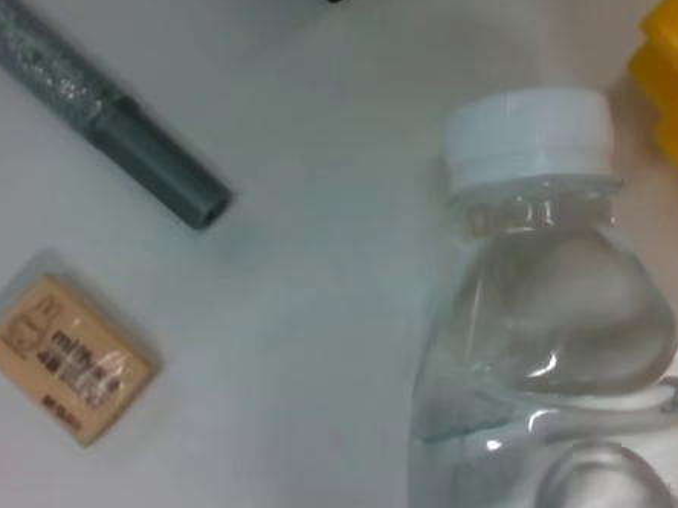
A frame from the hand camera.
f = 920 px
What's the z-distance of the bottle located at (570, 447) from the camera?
About 16.1 cm.

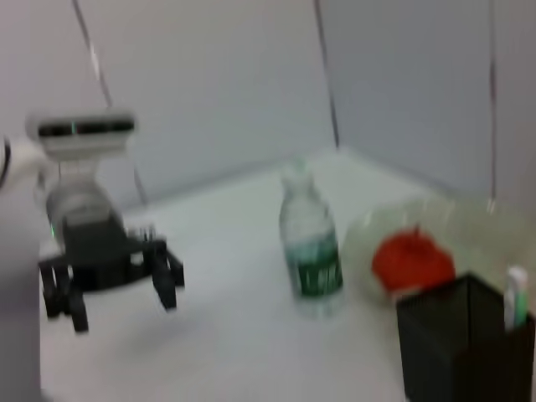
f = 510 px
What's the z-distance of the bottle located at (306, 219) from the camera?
About 51.9 cm.

